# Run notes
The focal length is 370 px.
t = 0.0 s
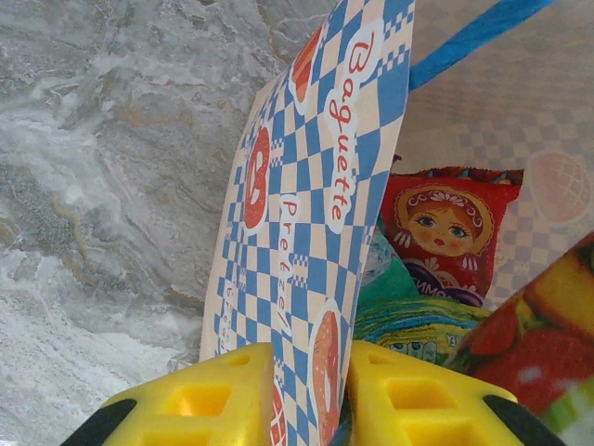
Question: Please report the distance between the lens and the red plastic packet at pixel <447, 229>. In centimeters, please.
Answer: 24.9 cm.

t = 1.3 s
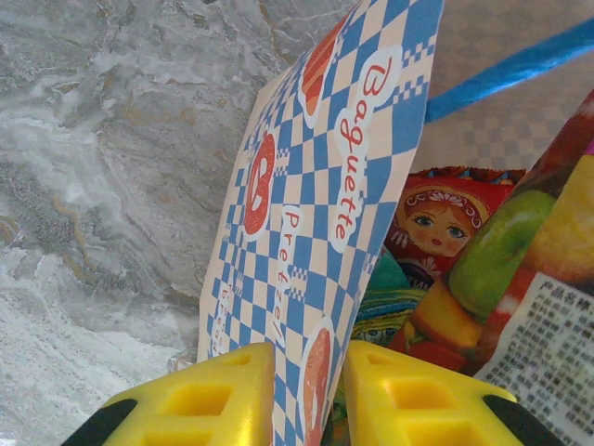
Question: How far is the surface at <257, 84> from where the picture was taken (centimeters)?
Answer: 34.3 cm.

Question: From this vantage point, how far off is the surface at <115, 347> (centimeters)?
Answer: 29.0 cm.

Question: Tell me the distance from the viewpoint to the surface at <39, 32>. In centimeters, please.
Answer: 26.5 cm.

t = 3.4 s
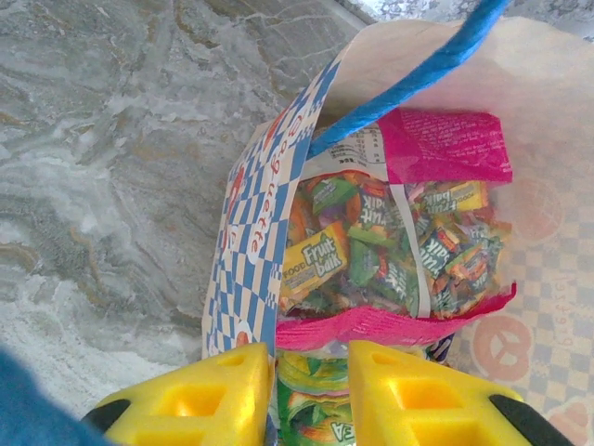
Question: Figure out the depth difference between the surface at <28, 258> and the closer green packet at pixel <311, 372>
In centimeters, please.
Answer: 6.5 cm.

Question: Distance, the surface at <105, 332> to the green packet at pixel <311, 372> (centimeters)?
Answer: 19.3 cm.

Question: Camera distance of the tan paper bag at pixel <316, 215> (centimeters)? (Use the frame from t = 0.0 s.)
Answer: 10.4 cm.

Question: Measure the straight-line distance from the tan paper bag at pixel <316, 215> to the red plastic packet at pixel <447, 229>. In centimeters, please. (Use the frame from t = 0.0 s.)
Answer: 17.4 cm.

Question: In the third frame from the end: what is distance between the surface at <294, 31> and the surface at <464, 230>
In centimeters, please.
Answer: 25.7 cm.

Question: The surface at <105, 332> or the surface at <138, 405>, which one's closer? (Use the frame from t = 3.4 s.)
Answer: The surface at <138, 405>.

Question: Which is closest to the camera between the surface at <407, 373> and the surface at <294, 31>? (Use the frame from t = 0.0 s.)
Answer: The surface at <407, 373>.

